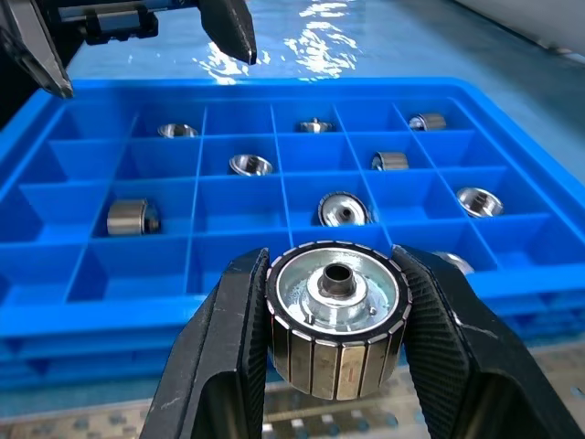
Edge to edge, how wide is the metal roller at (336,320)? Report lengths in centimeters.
2.8
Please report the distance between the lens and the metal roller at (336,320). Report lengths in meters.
0.074
